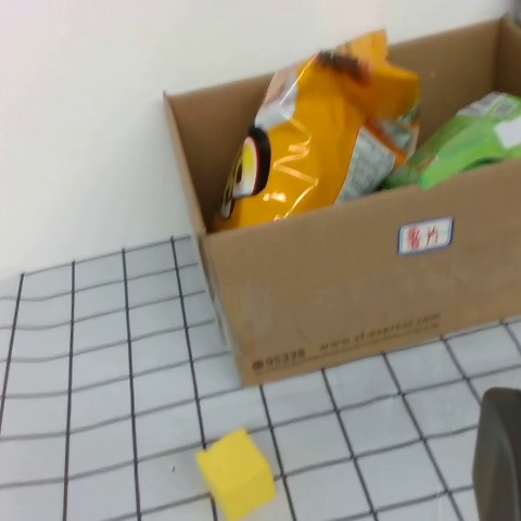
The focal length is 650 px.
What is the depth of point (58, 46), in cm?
51.9
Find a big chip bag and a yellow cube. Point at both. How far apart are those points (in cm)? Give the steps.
Big chip bag: at (334, 127), depth ≈ 48.3 cm
Yellow cube: at (236, 471), depth ≈ 40.8 cm
Difference across the image ≈ 24.0 cm
Depth difference = 48.3 - 40.8 = 7.5 cm
Straight-line distance = √(difference across the image² + depth difference²) = √(24.0² + 7.5²) = 25.1 cm
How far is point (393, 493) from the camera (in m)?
0.422
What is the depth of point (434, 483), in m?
0.424
